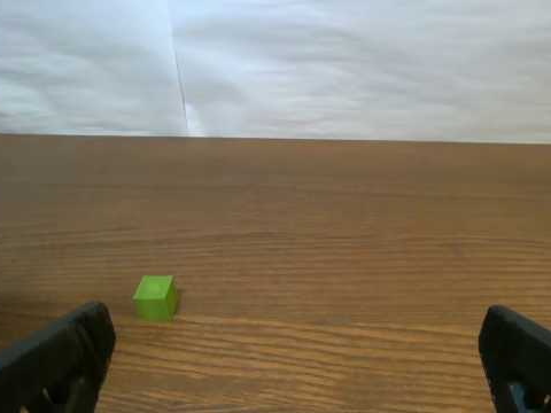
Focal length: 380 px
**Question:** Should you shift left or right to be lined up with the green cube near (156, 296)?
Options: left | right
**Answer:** left

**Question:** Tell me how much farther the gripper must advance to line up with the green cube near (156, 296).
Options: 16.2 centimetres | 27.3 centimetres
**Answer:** 16.2 centimetres

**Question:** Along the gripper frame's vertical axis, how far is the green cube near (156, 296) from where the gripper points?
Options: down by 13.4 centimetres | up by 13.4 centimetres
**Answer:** down by 13.4 centimetres

